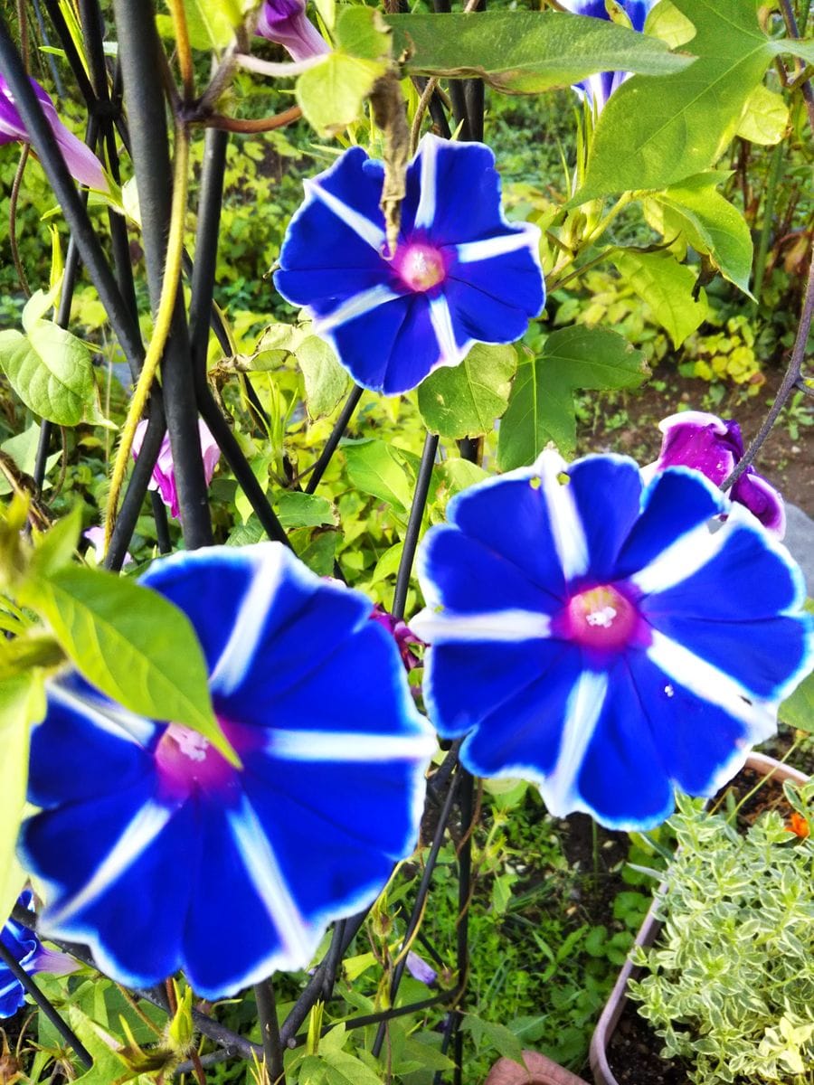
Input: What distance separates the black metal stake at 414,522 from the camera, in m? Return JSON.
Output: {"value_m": 0.398}
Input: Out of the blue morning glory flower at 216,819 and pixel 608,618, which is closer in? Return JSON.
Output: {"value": "blue morning glory flower at 216,819"}
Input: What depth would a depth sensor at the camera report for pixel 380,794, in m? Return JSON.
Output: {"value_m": 0.264}
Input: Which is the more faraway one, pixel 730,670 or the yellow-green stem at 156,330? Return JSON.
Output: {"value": "pixel 730,670"}
